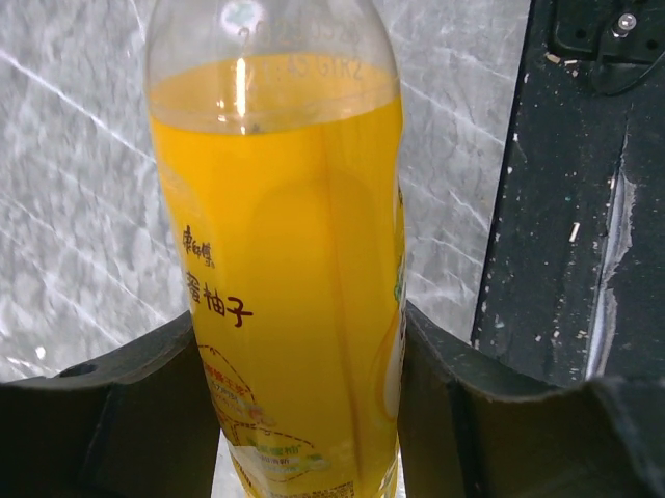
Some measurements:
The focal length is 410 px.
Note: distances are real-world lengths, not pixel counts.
The straight-line distance between the spot at x=542, y=288 and the spot at x=42, y=246 is 12.2 inches.
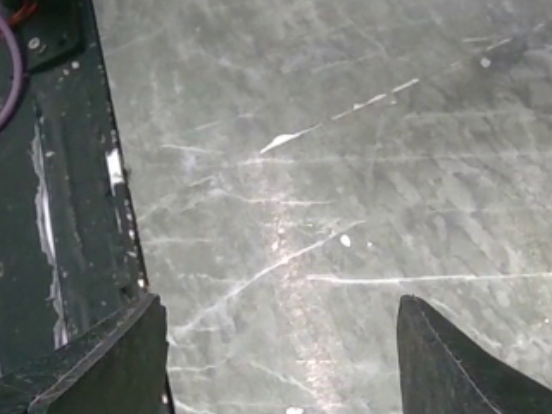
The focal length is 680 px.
The straight-line distance between the spot at x=157, y=364 and the spot at x=221, y=244 is 11.7 inches.
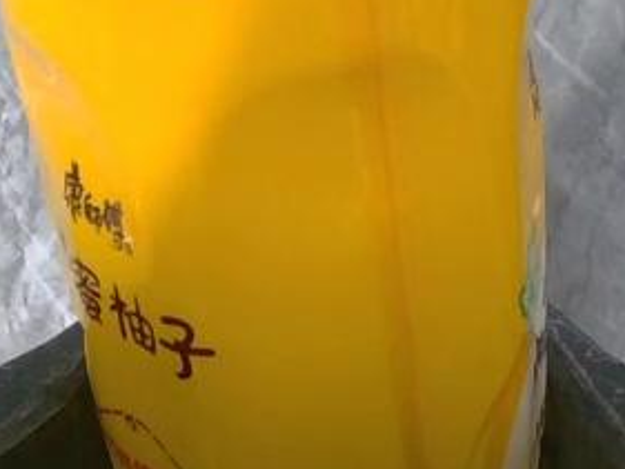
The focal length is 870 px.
The straight-line distance between the spot at x=312, y=227 and the spot at x=276, y=98 is 0.4 inches.
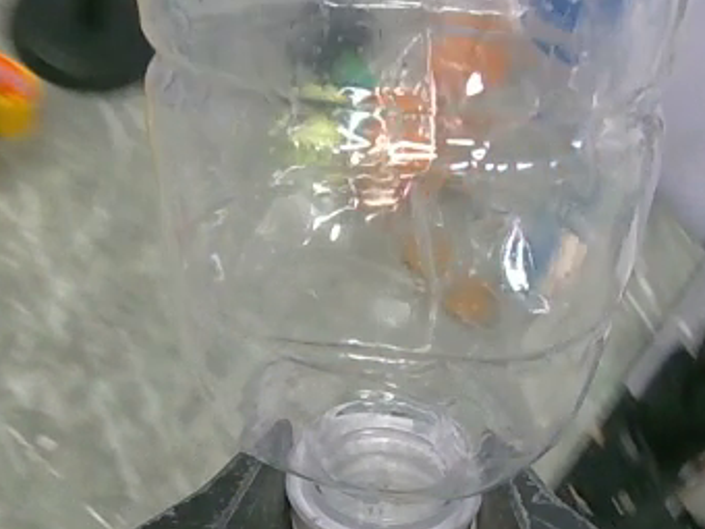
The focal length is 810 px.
The straight-line distance between the spot at x=258, y=513 and the spot at x=266, y=503 is 0.2 inches.
